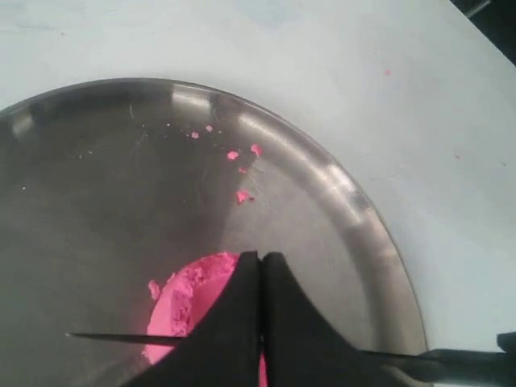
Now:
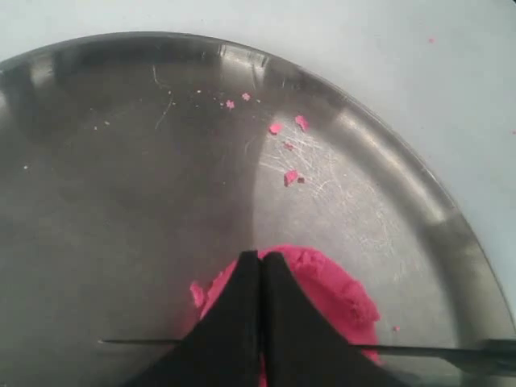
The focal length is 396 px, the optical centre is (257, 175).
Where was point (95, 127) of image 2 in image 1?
[80, 156]
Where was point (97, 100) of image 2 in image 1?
[83, 135]
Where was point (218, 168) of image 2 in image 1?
[181, 190]
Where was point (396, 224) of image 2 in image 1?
[328, 235]
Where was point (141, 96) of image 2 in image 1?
[119, 130]
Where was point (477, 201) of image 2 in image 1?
[405, 214]
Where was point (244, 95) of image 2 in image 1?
[207, 127]
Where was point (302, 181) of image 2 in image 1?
[252, 200]
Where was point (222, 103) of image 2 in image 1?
[188, 134]
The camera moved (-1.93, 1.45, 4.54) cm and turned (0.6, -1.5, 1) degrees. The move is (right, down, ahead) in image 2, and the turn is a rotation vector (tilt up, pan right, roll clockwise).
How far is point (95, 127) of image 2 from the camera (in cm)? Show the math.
In image 1: (80, 156)
Lens distortion: small
Without the rotation = (80, 156) rotated by (-0.6, 1.5, -1) degrees = (92, 163)
Parallax in y = 163 − 127 = 36 px
Pixels from centre = 163 − 175 = -12 px
Depth = (focal length × move down − pixels from centre × move ahead) / parallax = (396 × 1.45 − (-12) × 4.54) / 36 = (574.2 − (-54.48)) / 36 = 628.68 / 36 = 17.5 cm
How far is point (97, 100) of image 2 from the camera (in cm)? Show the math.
In image 1: (83, 135)
Lens distortion: small
Without the rotation = (83, 135) rotated by (-0.6, 1.5, -1) degrees = (95, 143)
Parallax in y = 143 − 100 = 43 px
Pixels from centre = 143 − 175 = -32 px
Depth = (focal length × move down − pixels from centre × move ahead) / parallax = (396 × 1.45 − (-32) × 4.54) / 43 = (574.2 − (-145.28)) / 43 = 719.48 / 43 = 16.7 cm
